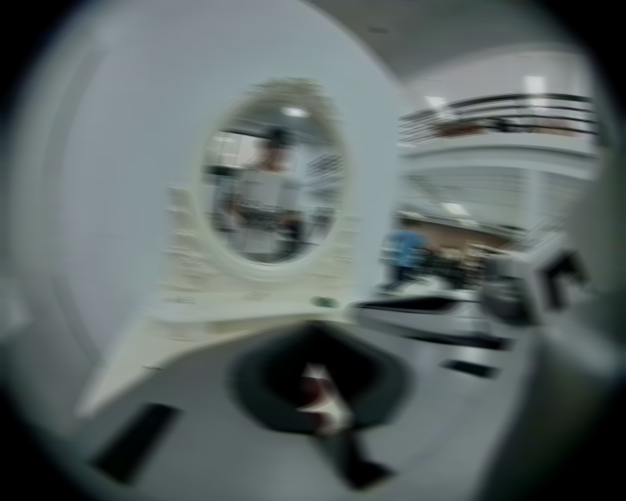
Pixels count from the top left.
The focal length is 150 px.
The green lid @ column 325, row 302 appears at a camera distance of 49cm.
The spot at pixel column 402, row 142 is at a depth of 65cm.
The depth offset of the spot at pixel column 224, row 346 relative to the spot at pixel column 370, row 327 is -4cm.
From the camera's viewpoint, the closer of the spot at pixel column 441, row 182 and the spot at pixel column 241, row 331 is the spot at pixel column 241, row 331.
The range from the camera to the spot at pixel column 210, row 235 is 37cm.
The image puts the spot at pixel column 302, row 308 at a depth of 45cm.
